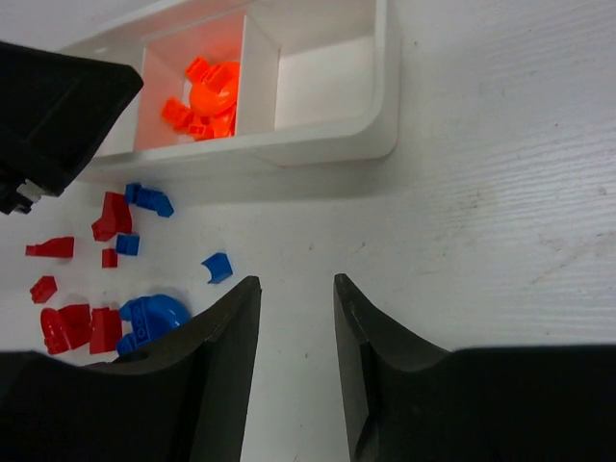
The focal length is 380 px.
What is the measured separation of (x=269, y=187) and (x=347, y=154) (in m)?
0.066

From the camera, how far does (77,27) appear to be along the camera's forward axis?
0.381 m

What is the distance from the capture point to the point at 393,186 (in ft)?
0.689

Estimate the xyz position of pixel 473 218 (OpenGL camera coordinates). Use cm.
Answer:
(8.1, 0.7, -18.9)

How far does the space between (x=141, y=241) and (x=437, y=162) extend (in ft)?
0.749

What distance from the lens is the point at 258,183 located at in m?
0.253

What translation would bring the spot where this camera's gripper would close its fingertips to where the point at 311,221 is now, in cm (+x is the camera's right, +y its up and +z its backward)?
(0.6, 2.6, -8.2)

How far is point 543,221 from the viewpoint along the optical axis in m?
0.175

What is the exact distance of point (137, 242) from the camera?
0.300 meters

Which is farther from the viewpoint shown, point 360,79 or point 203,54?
point 203,54

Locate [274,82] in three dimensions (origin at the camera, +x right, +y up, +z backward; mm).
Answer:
(-23, 98, -245)

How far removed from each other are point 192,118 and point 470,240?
0.203 m

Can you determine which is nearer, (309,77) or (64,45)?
(309,77)

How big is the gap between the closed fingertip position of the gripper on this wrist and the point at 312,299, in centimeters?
7.9

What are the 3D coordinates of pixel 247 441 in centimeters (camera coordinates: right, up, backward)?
(-3.9, -12.9, -23.5)

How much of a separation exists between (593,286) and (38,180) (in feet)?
0.808

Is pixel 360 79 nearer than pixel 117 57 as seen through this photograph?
Yes

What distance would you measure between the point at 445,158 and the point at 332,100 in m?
0.077

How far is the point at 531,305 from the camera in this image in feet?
0.568

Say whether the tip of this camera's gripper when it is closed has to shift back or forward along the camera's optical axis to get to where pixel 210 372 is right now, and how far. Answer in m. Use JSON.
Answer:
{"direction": "back", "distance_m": 0.079}

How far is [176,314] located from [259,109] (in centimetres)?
14.7

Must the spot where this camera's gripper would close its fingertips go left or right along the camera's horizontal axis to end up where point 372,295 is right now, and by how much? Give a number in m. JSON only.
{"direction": "right", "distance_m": 0.039}

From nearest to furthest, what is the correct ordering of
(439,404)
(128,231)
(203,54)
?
(439,404), (203,54), (128,231)

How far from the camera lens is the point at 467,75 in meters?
0.198

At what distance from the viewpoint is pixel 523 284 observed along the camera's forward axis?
0.176 meters

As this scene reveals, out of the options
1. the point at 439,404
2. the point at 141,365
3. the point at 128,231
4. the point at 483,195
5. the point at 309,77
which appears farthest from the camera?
the point at 128,231

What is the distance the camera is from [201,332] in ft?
0.291
